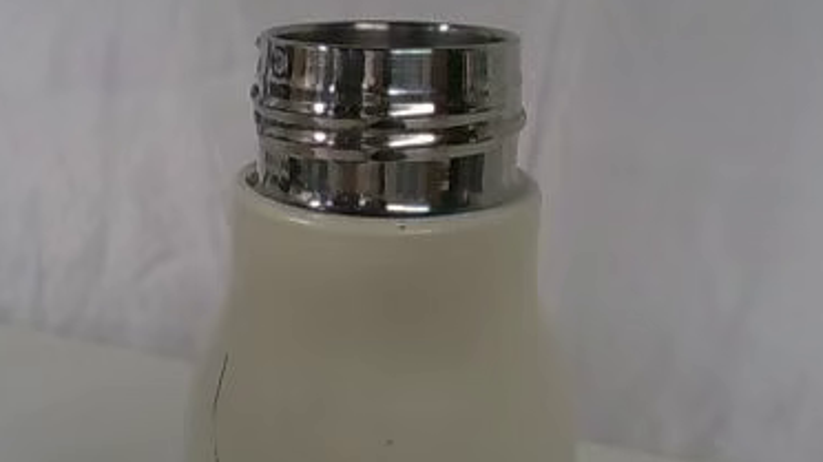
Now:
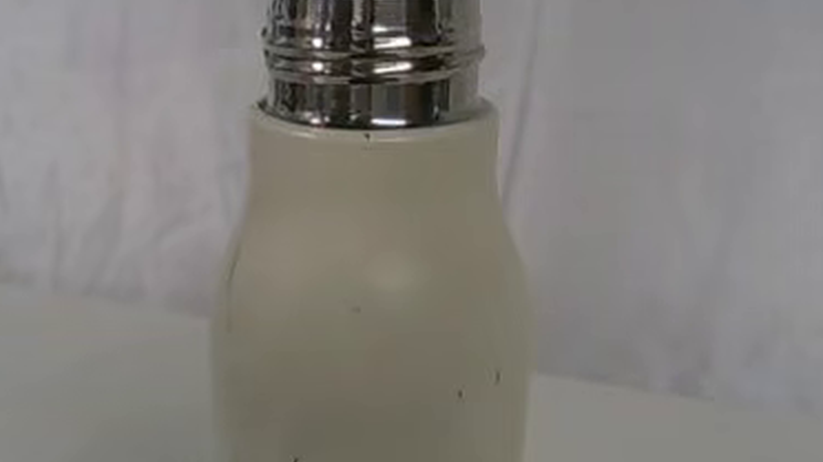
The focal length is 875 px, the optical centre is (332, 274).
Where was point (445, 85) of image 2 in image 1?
[477, 161]
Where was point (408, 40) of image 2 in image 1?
[432, 107]
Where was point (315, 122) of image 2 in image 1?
[315, 206]
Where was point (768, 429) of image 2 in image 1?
out of view
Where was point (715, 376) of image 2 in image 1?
[734, 438]
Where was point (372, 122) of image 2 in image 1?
[387, 209]
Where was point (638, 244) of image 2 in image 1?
[654, 295]
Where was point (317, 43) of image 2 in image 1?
[319, 107]
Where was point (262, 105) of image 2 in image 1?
[251, 180]
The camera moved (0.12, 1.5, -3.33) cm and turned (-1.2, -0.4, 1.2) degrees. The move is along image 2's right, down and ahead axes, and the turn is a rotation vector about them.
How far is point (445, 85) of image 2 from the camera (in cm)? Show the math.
Match in image 1: (477, 161)
Lens distortion: small
Corrected for the turn = (477, 161) rotated by (1.2, 0.4, -1.2) degrees = (481, 139)
Parallax in y = 139 - 85 = 54 px
Pixels from centre = 139 - 274 = -135 px
Depth = (focal length * move down - pixels from centre * move ahead) / parallax = (875 * 1.5 - (-135) * (-3.33)) / 54 = (1312.5 - 449.55) / 54 = 862.95 / 54 = 16.0 cm
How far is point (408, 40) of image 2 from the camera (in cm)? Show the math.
Match in image 1: (432, 107)
Lens distortion: small
Corrected for the turn = (432, 107) rotated by (1.2, 0.4, -1.2) degrees = (435, 86)
Parallax in y = 86 - 40 = 46 px
Pixels from centre = 86 - 274 = -188 px
Depth = (focal length * move down - pixels from centre * move ahead) / parallax = (875 * 1.5 - (-188) * (-3.33)) / 46 = (1312.5 - 626.04) / 46 = 686.46 / 46 = 14.9 cm
